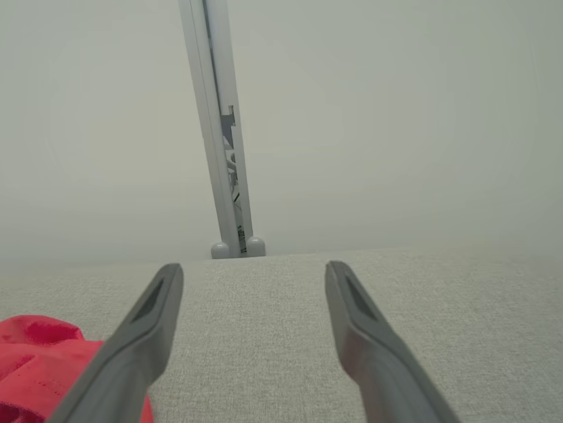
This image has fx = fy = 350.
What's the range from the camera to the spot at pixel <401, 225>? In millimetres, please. 730 millimetres
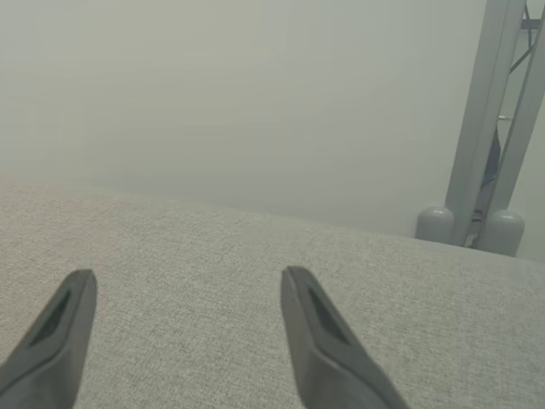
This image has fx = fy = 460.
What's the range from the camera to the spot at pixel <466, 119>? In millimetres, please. 547 millimetres
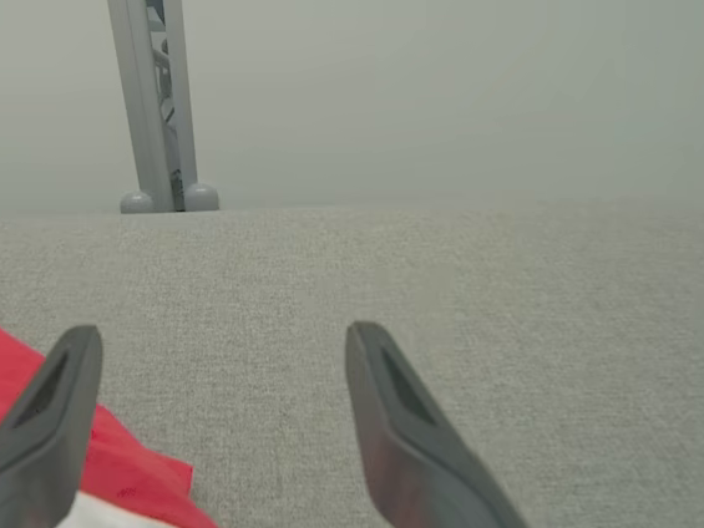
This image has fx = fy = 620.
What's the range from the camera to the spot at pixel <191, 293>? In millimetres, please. 302 millimetres
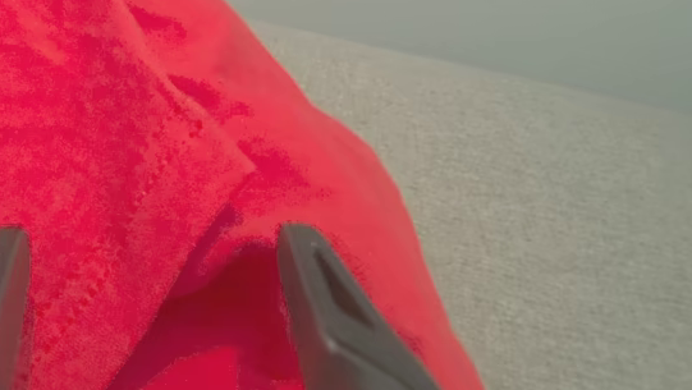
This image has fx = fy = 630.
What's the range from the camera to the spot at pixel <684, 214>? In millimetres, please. 304 millimetres
